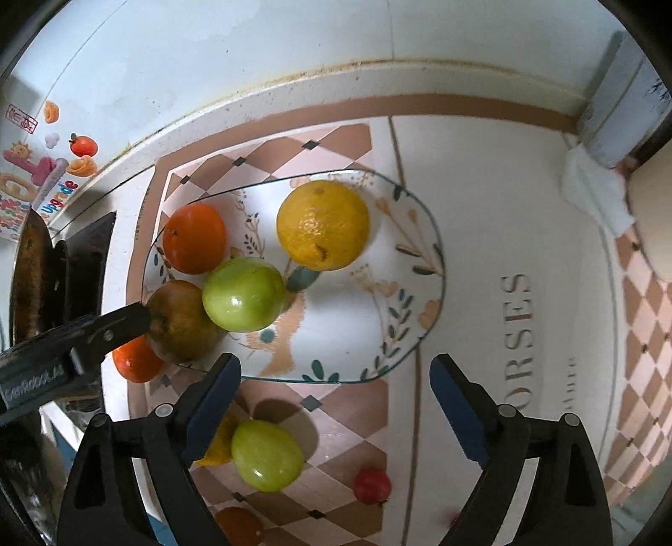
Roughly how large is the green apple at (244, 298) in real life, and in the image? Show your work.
Real span ~ 5.0 cm
Endpoints: (244, 257), (244, 332)
Span in pixels = 332 - 257 = 75 px
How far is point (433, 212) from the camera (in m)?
0.197
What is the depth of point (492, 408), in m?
0.068
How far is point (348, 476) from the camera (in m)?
0.173
